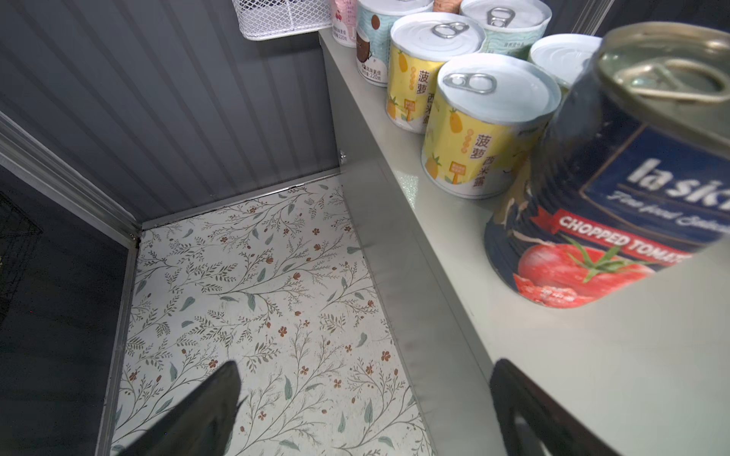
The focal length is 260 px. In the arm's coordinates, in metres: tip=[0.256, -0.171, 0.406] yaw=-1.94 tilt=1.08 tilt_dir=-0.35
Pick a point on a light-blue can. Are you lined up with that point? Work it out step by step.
Light-blue can: at (371, 22)
Spot straight below the gripper: (371, 409)
Gap right in the picture ≈ 0.010 m
Gap up in the picture ≈ 0.265 m
Picture right, in the arm's axes = (cos(yaw), sin(yaw)) = (cos(-1.94), sin(-1.94)) = (-0.361, -0.933)
Picture up, in the arm's axes = (-sin(yaw), cos(yaw)) = (0.933, -0.361)
Move = gap right × picture right + gap up × picture up = 0.010 × (-0.361, -0.933) + 0.265 × (0.933, -0.361) = (0.244, -0.105) m
New position = tip + move = (0.256, -0.171) + (0.244, -0.105) = (0.500, -0.276) m
Length of the move = √(0.244² + (-0.105)²) = 0.266 m
Lined up (within 0.02 m)? 0.266 ≥ 0.02, so no
